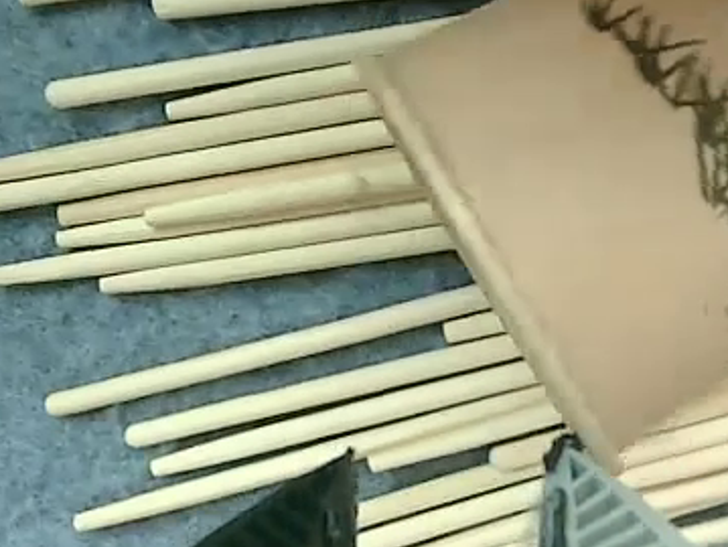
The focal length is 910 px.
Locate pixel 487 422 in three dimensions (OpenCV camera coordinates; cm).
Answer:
(2.6, 3.2, 19.2)

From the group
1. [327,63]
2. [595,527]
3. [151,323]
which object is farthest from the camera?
[151,323]

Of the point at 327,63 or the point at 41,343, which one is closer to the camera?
the point at 327,63

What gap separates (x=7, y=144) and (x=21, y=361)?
48 millimetres

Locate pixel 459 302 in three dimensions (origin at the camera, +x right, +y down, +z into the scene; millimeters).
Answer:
(20, 6, 189)

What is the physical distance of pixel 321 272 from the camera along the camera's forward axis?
19.6cm

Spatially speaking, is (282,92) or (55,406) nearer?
(282,92)

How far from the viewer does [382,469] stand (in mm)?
197

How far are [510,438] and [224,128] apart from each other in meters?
0.09

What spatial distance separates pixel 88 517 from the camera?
8.32 inches

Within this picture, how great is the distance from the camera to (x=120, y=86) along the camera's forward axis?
0.19m

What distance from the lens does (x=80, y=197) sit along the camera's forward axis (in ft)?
0.64

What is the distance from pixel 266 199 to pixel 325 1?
0.04 meters

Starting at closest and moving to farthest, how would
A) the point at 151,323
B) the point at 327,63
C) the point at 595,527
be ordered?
the point at 595,527
the point at 327,63
the point at 151,323

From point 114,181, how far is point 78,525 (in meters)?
0.08

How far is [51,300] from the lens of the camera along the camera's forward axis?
8.09 inches

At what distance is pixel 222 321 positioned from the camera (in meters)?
0.20

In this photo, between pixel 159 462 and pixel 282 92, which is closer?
pixel 282 92

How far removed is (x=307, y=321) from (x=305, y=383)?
14 millimetres

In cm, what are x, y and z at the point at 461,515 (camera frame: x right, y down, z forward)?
(2.2, 5.4, 20.0)

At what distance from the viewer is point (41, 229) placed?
0.20 meters

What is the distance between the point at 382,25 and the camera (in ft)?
0.60

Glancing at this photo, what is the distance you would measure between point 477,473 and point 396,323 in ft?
0.13
